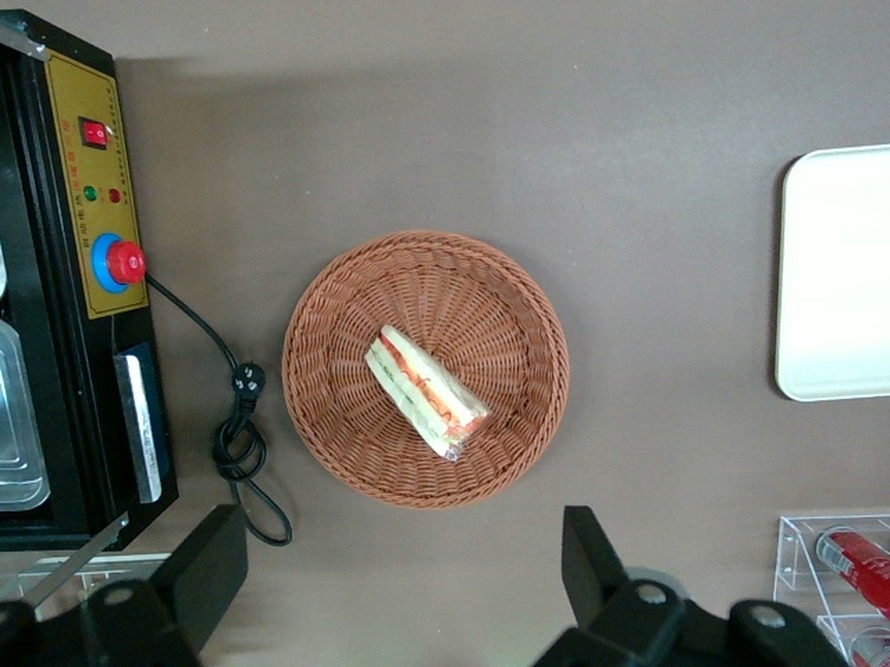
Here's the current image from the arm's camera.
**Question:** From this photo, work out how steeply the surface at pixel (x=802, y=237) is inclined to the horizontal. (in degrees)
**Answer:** 1

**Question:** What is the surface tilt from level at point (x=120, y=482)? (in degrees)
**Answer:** 87

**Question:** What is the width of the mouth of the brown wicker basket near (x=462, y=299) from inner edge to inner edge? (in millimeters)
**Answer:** 273

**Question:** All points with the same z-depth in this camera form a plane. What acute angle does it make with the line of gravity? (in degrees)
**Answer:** 79

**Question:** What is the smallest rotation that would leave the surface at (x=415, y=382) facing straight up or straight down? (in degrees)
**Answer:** 40

